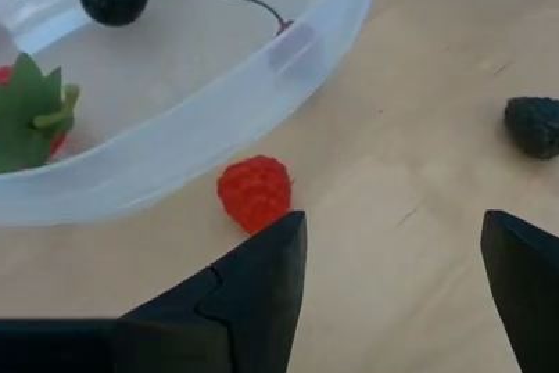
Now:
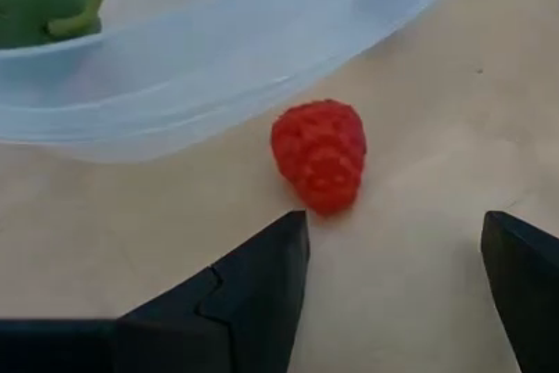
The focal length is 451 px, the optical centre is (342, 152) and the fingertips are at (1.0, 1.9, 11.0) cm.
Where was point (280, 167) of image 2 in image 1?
[227, 210]
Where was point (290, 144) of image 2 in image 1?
[232, 194]
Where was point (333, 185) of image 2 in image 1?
[268, 220]
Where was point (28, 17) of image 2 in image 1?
[17, 118]
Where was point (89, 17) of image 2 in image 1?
[67, 113]
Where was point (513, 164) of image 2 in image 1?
[407, 184]
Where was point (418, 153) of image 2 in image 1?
[334, 185]
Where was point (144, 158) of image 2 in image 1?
[118, 215]
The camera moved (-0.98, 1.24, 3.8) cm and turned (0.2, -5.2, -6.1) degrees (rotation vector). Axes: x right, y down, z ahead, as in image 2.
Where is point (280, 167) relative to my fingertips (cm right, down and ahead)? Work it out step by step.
In image 1: (227, 210)
Lens distortion: small
Corrected for the turn = (227, 210) rotated by (-0.2, 5.2, 6.1) degrees = (264, 200)
Shift in y = 200 - 167 = 33 px
Pixels from centre = 200 - 152 = 48 px
Depth = (focal length · move down - pixels from centre · move ahead) / shift = (451 · 1.24 - 48 · 3.8) / 33 = (559.24 - 182.4) / 33 = 376.84 / 33 = 11.4 cm
Right of the camera = (x - centre x) · depth / focal length = (280 - 342) · 11.4 / 451 = -1.6 cm
Down from the camera = (y - centre y) · depth / focal length = (167 - 152) · 11.4 / 451 = 0.4 cm
Offset = (right, down, depth) - fingertips = (-1.6, 0.4, 11.4) - (1.0, 1.9, 11.0) = (-2.6, -1.5, 0.4) cm
Between the fingers? maybe
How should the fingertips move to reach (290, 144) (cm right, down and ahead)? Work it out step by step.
In image 1: (232, 194)
Lens distortion: small
Corrected for the turn = (232, 194) rotated by (-0.2, 5.2, 6.1) degrees = (271, 185)
Shift in y = 185 - 144 = 41 px
Pixels from centre = 185 - 152 = 33 px
Depth = (focal length · move down - pixels from centre · move ahead) / shift = (451 · 1.24 - 33 · 3.8) / 41 = (559.24 - 125.4) / 41 = 433.84 / 41 = 10.6 cm
Right of the camera = (x - centre x) · depth / focal length = (290 - 342) · 10.6 / 451 = -1.2 cm
Down from the camera = (y - centre y) · depth / focal length = (144 - 152) · 10.6 / 451 = -0.2 cm
Offset = (right, down, depth) - fingertips = (-1.2, -0.2, 10.6) - (1.0, 1.9, 11.0) = (-2.2, -2.1, -0.4) cm
Between the fingers? no
